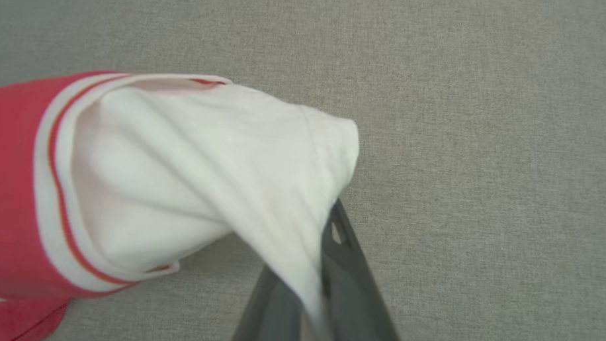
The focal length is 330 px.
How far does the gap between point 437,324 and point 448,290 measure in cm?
2.1

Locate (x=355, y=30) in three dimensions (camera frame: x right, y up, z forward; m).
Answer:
(0.041, 0.107, 0.248)

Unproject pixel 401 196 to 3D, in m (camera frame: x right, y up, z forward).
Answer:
(0.064, -0.017, 0.209)

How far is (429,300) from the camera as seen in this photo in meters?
0.19

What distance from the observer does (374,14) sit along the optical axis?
0.25 metres

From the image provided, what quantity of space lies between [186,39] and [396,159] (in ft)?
0.59

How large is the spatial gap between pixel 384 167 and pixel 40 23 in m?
0.30

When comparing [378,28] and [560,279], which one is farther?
[378,28]

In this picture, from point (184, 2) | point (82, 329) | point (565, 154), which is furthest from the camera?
point (184, 2)

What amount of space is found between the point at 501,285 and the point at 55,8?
390mm

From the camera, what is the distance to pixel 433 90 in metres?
0.23

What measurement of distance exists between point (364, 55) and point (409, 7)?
62 mm

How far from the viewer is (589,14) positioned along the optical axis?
26.1 cm

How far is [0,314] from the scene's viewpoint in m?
0.17

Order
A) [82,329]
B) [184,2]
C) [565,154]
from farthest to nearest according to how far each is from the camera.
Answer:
[184,2], [565,154], [82,329]

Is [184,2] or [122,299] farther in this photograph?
[184,2]

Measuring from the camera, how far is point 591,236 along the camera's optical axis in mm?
204

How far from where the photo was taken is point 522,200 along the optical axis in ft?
0.69

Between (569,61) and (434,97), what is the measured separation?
0.388 ft

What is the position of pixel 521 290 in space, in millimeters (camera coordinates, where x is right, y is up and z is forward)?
(134, -73, 195)

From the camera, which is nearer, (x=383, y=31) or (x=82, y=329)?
(x=82, y=329)

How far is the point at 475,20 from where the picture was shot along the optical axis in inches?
9.96

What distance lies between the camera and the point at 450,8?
256 mm
